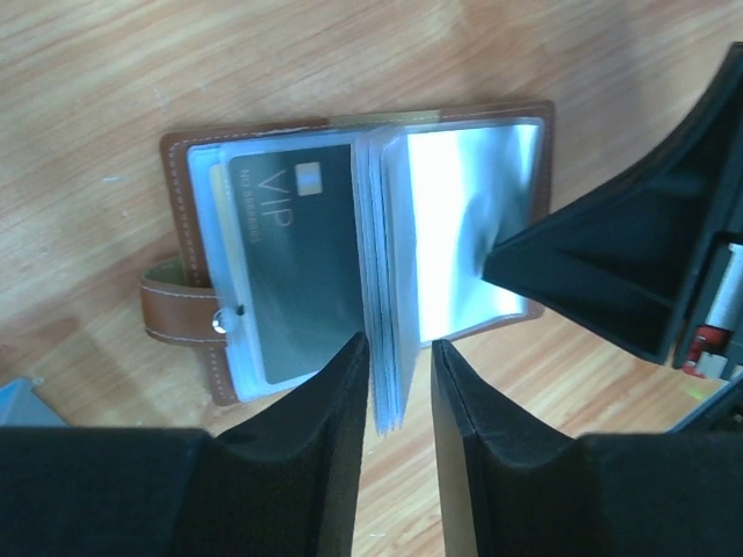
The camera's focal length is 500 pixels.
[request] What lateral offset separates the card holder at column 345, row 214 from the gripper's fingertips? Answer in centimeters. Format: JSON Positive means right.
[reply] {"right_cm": -2.2}
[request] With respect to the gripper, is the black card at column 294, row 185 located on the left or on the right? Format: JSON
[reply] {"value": "left"}
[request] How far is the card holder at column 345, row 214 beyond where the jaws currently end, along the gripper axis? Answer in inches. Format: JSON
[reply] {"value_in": 2.2}
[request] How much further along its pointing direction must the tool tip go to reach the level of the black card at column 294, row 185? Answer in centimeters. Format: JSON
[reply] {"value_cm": 5.4}
